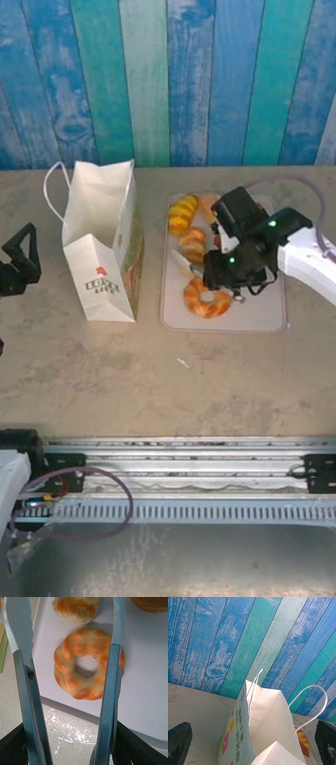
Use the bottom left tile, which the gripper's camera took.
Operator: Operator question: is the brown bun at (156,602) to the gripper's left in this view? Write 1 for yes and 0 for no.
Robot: 0
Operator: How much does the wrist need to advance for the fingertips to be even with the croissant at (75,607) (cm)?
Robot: Looks like 12.6 centimeters.
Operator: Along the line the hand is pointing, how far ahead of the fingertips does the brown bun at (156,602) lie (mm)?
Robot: Still 117 millimeters.
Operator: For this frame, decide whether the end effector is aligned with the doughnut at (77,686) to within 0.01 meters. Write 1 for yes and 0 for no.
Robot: 0
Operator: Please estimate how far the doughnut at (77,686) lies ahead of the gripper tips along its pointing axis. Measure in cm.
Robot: Something like 10.4 centimeters.
